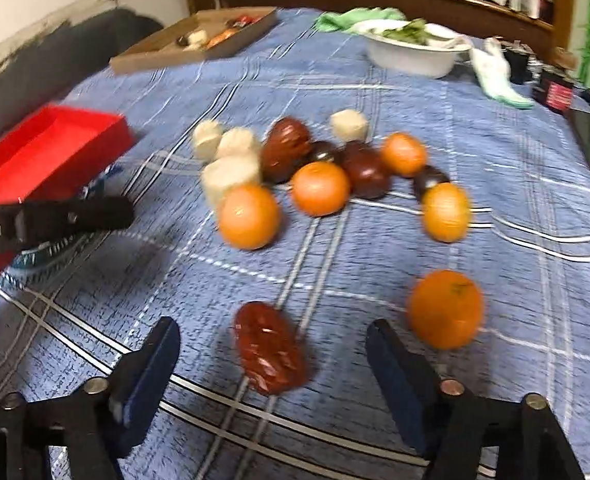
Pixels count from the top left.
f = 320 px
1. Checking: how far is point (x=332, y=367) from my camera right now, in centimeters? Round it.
13cm
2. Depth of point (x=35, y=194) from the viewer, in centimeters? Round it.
19cm
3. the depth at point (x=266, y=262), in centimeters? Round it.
17cm
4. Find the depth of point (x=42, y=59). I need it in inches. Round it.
31in
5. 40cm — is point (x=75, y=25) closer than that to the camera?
no
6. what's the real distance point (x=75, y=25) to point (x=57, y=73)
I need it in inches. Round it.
13in
